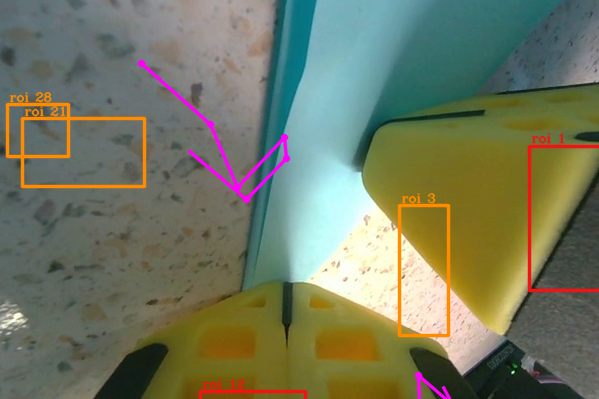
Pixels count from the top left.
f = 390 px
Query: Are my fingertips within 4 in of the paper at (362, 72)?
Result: yes
